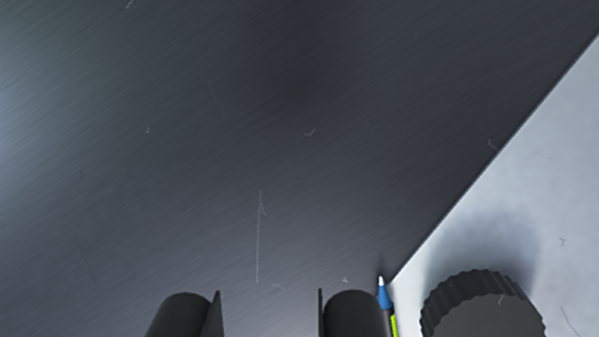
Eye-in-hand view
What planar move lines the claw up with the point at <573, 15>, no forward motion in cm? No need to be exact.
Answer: The in-plane displacement between the gripper axis and the point at <573, 15> amounts to 11 cm right and 6 cm up.
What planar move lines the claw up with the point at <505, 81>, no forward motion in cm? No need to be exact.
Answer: The in-plane displacement between the gripper axis and the point at <505, 81> amounts to 9 cm right and 3 cm up.
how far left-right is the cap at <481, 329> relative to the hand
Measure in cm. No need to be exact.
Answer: The left-right offset of the cap at <481, 329> with respect to the end effector is 8 cm right.
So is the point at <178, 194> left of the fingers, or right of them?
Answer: The point at <178, 194> lies to the gripper's left.
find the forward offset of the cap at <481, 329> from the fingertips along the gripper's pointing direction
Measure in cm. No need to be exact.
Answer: Along the gripper's pointing direction, the cap at <481, 329> lies ahead of the fingertips by 9 cm.
